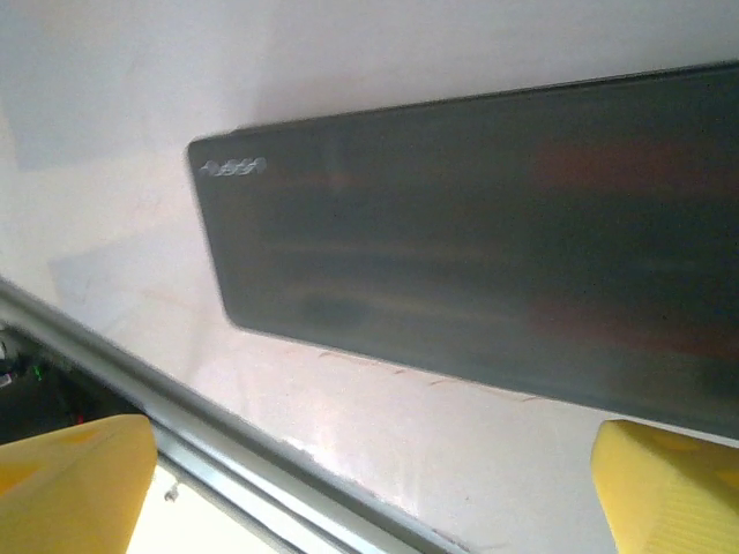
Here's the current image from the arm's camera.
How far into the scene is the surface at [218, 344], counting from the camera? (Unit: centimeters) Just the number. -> 21.7
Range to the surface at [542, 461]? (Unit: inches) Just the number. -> 5.5
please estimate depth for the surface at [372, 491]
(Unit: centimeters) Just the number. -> 19.1
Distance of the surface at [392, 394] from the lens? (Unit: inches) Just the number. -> 6.5
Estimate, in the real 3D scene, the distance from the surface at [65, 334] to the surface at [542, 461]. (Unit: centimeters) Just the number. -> 34.2
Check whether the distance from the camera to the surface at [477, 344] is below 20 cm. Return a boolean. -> True
